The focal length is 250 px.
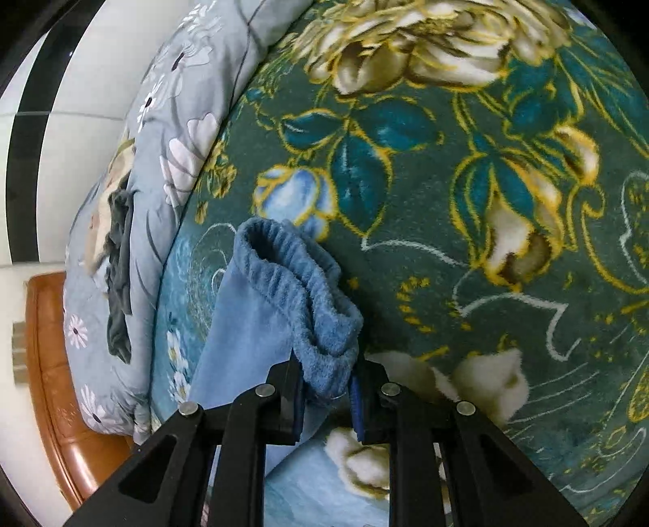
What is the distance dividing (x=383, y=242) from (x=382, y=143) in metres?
0.061

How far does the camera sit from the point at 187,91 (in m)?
0.197

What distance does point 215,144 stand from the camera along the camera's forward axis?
23.7 centimetres

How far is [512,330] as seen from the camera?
9.8 centimetres

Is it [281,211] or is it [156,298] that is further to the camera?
[156,298]

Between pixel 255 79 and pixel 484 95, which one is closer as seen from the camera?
pixel 484 95

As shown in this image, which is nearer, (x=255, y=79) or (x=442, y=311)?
(x=442, y=311)

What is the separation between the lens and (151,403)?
1.780 feet

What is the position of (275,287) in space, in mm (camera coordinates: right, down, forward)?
(-23, 5, 118)

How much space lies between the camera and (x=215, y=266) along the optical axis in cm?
24.2

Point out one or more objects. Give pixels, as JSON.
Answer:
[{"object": "blue garment", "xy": [260, 324]}]

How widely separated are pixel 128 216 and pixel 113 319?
26.8 cm

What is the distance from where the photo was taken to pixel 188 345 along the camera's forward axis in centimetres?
30.1

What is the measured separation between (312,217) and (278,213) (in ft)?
0.113

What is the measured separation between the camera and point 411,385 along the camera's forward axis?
0.431ft

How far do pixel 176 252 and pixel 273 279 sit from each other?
0.265 meters

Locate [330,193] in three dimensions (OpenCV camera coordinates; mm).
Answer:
(4, -55, 156)

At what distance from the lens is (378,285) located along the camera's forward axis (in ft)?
0.464
